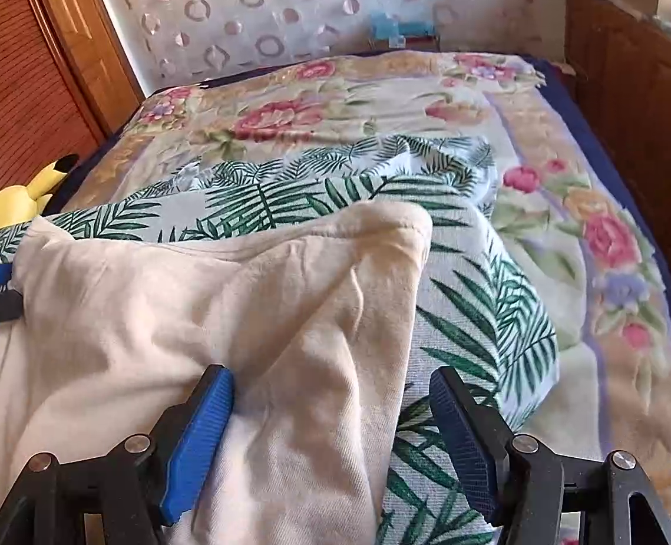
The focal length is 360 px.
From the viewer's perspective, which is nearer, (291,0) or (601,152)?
(601,152)

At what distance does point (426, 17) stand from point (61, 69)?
165.4 cm

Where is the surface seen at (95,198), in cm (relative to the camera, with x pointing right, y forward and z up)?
(-70.2, 89.3, 22.0)

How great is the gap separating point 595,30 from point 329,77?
3.993 feet

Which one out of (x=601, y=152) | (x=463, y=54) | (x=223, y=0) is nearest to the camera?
(x=601, y=152)

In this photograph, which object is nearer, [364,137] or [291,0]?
[364,137]

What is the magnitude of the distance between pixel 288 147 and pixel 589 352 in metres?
0.823

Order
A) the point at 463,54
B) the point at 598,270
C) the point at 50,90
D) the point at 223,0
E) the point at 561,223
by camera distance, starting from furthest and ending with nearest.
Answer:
the point at 223,0
the point at 463,54
the point at 50,90
the point at 561,223
the point at 598,270

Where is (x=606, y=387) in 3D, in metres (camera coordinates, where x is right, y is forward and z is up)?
(0.383, 0.393, -0.159)

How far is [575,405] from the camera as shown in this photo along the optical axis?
1.288ft

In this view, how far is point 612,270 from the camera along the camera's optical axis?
1.683 feet

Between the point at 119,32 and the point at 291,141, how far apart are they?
5.775 ft

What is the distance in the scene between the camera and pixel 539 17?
52.32 inches

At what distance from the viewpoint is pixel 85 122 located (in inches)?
40.47

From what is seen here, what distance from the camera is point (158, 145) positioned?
108.4cm

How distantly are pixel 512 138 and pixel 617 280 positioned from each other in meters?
0.469

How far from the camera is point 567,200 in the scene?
25.41 inches

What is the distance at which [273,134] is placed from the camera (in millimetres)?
967

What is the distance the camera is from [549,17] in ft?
4.277

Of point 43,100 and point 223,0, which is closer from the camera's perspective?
point 43,100

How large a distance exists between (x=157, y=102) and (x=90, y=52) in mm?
780

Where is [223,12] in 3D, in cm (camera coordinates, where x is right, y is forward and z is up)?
(-59.8, 154.9, 141.2)

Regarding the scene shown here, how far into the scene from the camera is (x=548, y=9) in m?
1.274
